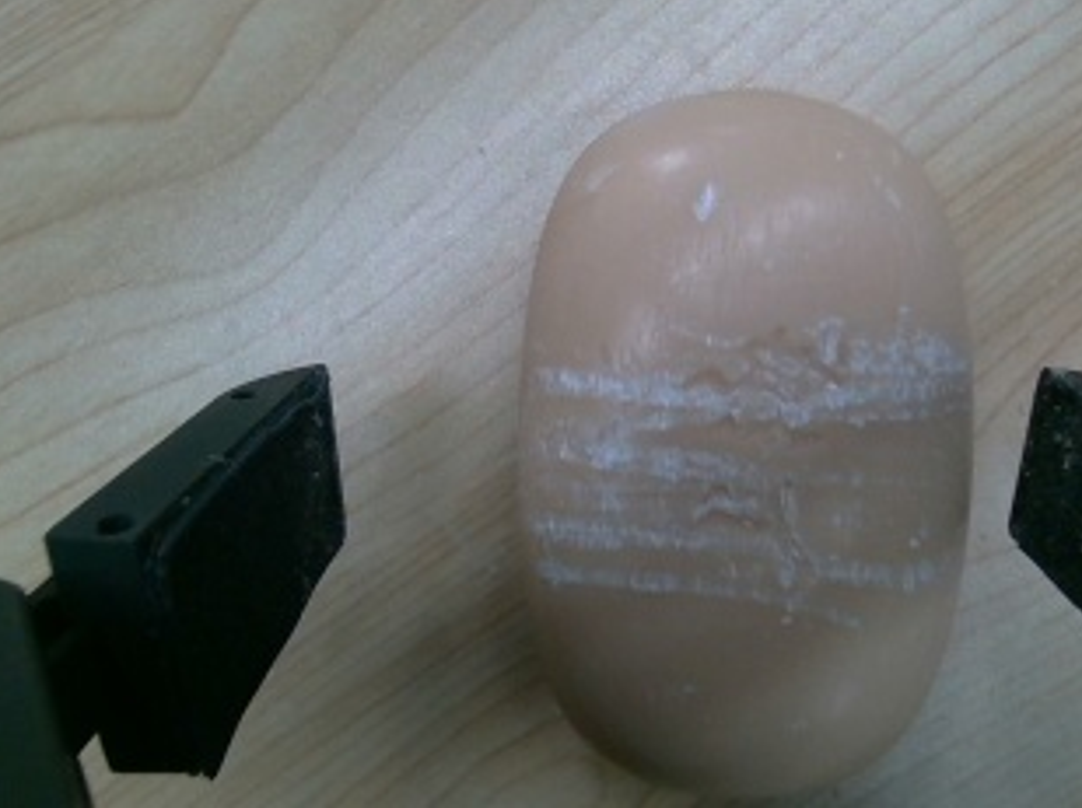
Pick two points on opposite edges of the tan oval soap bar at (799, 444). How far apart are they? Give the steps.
Real span ≈ 5.7 cm
Edges: (519, 444), (971, 444)
Span in pixels = 971 - 519 = 452 px
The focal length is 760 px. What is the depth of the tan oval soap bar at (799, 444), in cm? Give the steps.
Distance = focal length * real span / span in pixels = 760 * 5.7 / 452 = 9.6 cm
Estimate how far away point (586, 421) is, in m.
0.092
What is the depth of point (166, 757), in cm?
6.5
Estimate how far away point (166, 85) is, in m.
0.116
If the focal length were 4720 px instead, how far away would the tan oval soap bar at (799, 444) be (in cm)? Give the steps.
Distance = focal length * real span / span in pixels = 4720 * 5.7 / 452 = 59.5 cm
